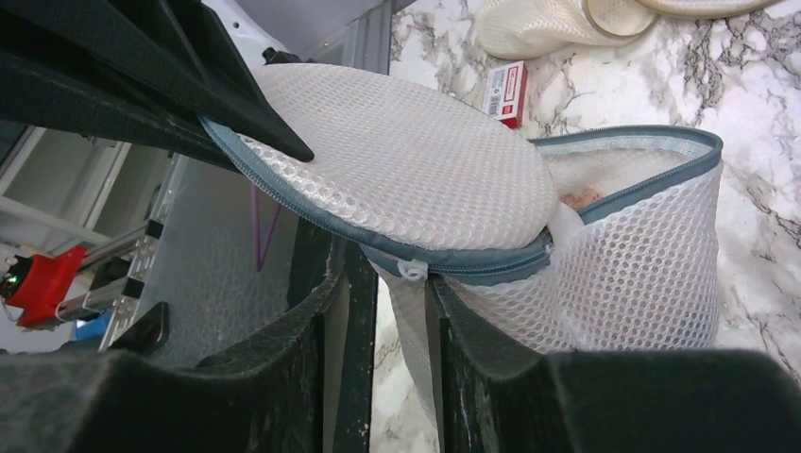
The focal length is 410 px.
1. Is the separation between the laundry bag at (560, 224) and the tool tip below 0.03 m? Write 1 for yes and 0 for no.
0
